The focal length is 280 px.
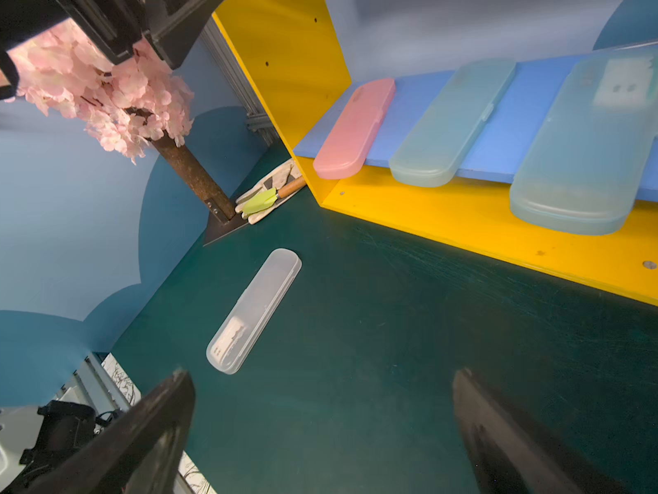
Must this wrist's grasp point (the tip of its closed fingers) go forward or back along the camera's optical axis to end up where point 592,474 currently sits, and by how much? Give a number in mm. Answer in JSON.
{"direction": "back", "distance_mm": 36}

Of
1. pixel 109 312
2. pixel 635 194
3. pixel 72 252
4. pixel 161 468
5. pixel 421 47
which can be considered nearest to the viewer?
pixel 161 468

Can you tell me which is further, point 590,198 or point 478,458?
point 590,198

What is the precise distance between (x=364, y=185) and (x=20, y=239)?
0.670m

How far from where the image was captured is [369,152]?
39.5 cm

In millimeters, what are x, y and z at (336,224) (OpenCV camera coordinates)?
(13, -43, 553)

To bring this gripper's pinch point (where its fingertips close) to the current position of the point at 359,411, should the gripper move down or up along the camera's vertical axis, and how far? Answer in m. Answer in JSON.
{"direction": "down", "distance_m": 0.138}

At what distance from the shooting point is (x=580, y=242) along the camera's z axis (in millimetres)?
352

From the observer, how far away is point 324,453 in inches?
13.20

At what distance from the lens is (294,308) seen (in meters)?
0.471

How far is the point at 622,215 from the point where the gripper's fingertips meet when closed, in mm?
250

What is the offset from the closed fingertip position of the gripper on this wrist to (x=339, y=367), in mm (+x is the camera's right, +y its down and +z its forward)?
(18, 105, 287)

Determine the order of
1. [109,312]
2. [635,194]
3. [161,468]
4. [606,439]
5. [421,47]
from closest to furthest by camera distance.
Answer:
[161,468]
[635,194]
[606,439]
[421,47]
[109,312]

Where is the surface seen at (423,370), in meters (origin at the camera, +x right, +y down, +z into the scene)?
(0.113, 0.137, 0.346)

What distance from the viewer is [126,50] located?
0.546 feet

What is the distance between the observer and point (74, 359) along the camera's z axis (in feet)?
1.951

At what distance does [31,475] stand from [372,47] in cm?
80.3

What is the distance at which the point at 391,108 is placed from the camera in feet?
1.465

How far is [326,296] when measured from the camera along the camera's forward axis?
1.511 feet

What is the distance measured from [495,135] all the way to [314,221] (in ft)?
1.160

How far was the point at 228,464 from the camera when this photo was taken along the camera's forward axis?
37.0 centimetres

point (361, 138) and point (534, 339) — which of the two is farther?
point (361, 138)

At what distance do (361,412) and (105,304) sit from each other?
2.037ft

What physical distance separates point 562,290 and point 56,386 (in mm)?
916

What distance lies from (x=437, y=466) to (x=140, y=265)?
2.298 ft

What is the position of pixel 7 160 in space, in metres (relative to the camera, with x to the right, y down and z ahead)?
(-0.584, -0.145, 0.467)

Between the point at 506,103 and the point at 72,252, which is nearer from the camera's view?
the point at 506,103
